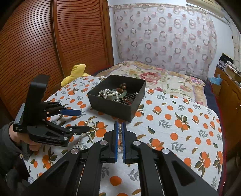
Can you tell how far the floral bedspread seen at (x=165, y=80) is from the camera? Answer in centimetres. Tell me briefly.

The floral bedspread seen at (x=165, y=80) appears at a camera distance of 97.9 cm.

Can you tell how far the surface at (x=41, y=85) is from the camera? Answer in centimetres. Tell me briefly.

The surface at (x=41, y=85) appears at a camera distance of 9.6 cm.

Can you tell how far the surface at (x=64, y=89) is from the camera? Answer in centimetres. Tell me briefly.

The surface at (x=64, y=89) appears at a camera distance of 39.4 cm.

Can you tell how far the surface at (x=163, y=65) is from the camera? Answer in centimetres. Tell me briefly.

The surface at (x=163, y=65) appears at a camera distance of 178.2 cm.

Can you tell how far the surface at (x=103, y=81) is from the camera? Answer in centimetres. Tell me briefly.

The surface at (x=103, y=81) appears at a camera distance of 29.3 cm.

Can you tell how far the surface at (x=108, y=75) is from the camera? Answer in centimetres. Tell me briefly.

The surface at (x=108, y=75) appears at a camera distance of 101.6 cm.

